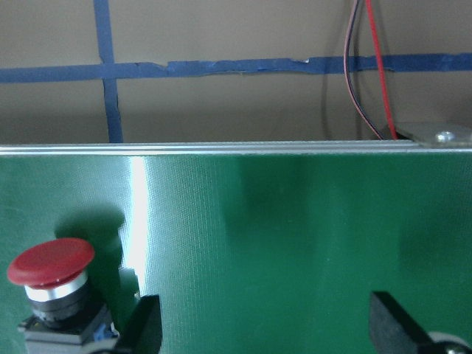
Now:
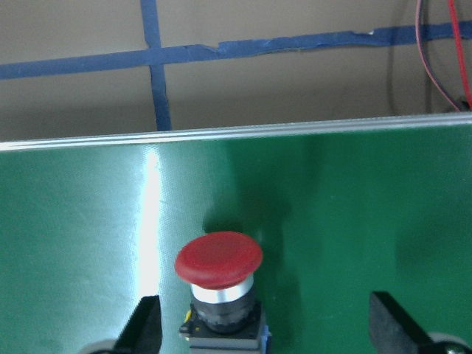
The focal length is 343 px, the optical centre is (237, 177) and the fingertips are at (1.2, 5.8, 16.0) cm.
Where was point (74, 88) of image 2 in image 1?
[31, 96]
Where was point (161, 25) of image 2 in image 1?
[115, 42]
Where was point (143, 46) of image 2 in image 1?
[97, 60]
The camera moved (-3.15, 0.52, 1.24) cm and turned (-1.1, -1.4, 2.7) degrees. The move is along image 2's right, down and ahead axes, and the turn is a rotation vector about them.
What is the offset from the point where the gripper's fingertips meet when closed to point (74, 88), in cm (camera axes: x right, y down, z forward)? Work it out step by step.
In image 1: (31, 96)
Lens distortion: small
Without the rotation = (31, 96) rotated by (1.1, 1.4, -2.7) degrees = (38, 100)
Disparity in x = 38 - 74 = -36 px
Pixels from centre = 38 - 237 = -199 px
Depth = (focal length * move right - pixels from centre * move ahead) / disparity = (343 * (-3.15) - (-199) * 1.24) / (-36) = (-1080.45 - (-246.76)) / (-36) = -833.69 / (-36) = 23.2 cm
Right of the camera = (x - centre x) * depth / focal length = (74 - 237) * 23.2 / 343 = -11.0 cm
Down from the camera = (y - centre y) * depth / focal length = (88 - 177) * 23.2 / 343 = -6.0 cm
Offset = (right, down, depth) - fingertips = (-11.0, -6.0, 23.2) - (1.2, 5.8, 16.0) = (-12.2, -11.8, 7.2) cm
Is that point where the fingertips would close? no
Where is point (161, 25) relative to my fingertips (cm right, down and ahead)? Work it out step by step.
In image 1: (115, 42)
Lens distortion: small
Without the rotation = (115, 42) rotated by (1.1, 1.4, -2.7) degrees = (117, 41)
Disparity in x = 117 - 161 = -44 px
Pixels from centre = 117 - 237 = -120 px
Depth = (focal length * move right - pixels from centre * move ahead) / disparity = (343 * (-3.15) - (-120) * 1.24) / (-44) = (-1080.45 - (-148.8)) / (-44) = -931.65 / (-44) = 21.2 cm
Right of the camera = (x - centre x) * depth / focal length = (161 - 237) * 21.2 / 343 = -4.7 cm
Down from the camera = (y - centre y) * depth / focal length = (25 - 177) * 21.2 / 343 = -9.4 cm
Offset = (right, down, depth) - fingertips = (-4.7, -9.4, 21.2) - (1.2, 5.8, 16.0) = (-5.9, -15.2, 5.2) cm
Is that point where the fingertips would close? no
